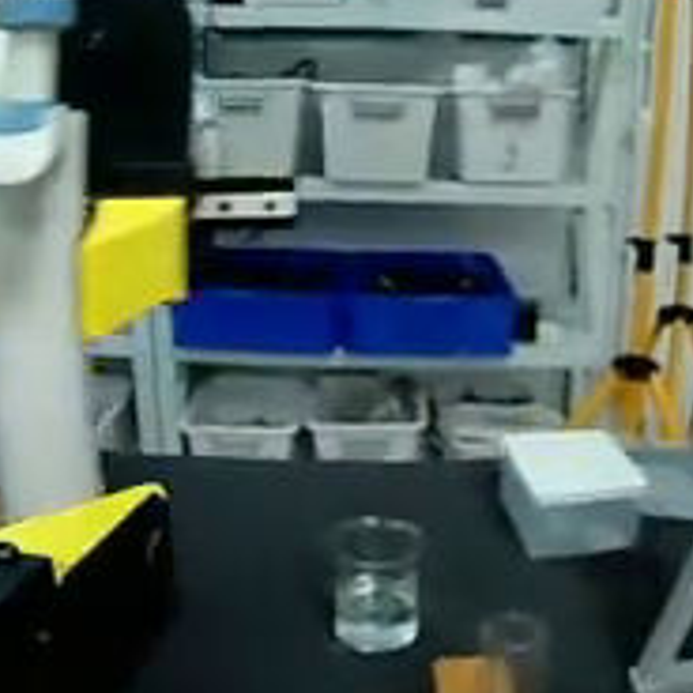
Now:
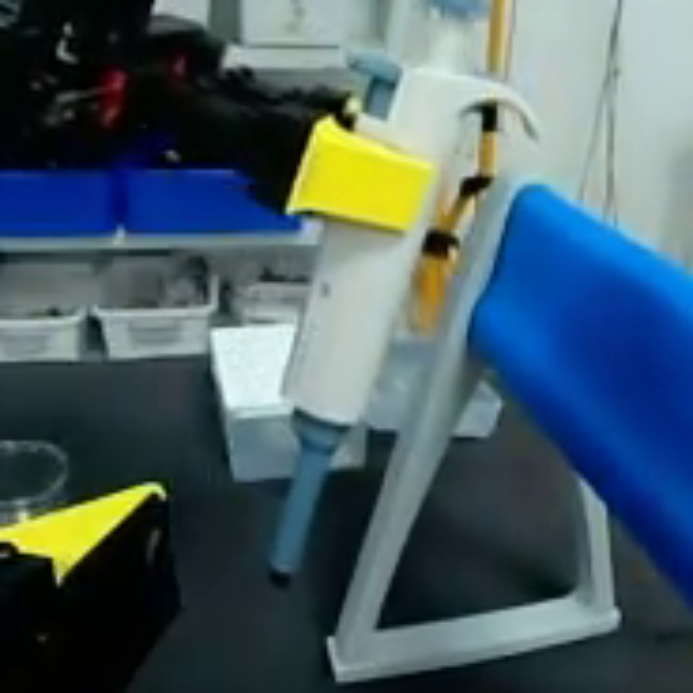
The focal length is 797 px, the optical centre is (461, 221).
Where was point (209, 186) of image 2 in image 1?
[428, 311]
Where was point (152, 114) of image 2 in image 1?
moved
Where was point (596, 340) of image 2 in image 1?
out of view
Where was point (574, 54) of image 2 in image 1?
out of view
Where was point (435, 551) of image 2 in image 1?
out of view
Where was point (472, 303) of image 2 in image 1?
out of view
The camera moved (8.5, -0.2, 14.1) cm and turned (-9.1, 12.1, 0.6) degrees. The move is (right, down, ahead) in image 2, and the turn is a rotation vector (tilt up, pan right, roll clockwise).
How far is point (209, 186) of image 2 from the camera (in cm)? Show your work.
Match in image 1: (428, 311)
Lens distortion: too large to triangulate
Depth by eye ≈ 169.9 cm
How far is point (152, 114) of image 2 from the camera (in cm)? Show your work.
Match in image 1: it moved, so can't triangulate
Depth by eye ≈ 20.9 cm
